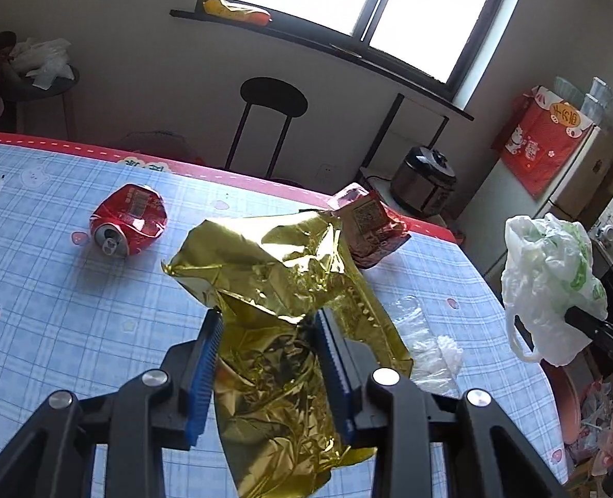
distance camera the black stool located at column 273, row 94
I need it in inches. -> It's roughly 39.9 in from the lens.
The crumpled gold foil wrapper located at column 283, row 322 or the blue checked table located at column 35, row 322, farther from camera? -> The blue checked table, it's more distant.
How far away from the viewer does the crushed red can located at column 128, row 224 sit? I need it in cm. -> I'd say 33.4 cm.
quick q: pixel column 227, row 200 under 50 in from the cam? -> Yes
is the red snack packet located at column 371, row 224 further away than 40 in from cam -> No
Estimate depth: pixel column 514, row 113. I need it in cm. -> About 143.1 cm from the camera.
